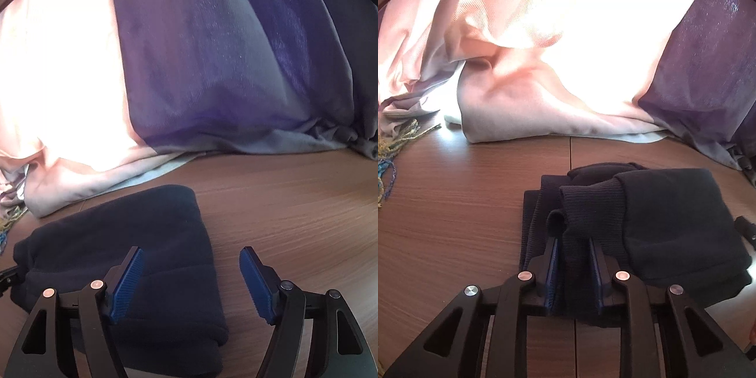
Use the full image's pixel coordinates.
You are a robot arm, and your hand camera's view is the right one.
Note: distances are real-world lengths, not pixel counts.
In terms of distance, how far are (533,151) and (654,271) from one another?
205 millimetres

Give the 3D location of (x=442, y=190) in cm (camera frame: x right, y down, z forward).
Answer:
(-15.1, 0.0, 17.9)

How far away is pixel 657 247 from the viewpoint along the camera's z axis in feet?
0.384

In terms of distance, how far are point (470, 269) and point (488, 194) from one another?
0.086 metres

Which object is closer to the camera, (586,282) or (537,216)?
(586,282)

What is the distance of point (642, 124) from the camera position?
30.1cm

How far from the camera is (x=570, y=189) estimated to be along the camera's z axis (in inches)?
4.83

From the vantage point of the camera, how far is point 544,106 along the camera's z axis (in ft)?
0.771

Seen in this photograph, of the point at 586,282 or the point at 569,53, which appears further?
the point at 569,53

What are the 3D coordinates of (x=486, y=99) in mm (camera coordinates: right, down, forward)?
(-114, -127, 211)

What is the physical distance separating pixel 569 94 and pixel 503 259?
0.259 m

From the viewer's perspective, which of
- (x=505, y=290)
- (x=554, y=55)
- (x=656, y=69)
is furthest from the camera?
(x=656, y=69)

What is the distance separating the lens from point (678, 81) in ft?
0.746

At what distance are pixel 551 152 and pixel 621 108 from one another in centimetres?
16.2

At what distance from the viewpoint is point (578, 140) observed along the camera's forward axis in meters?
0.271

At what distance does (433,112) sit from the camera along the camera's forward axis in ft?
0.849

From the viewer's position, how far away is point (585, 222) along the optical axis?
11.5 centimetres

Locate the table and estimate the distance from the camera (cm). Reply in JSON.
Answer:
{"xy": [457, 203], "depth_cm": 17.4}
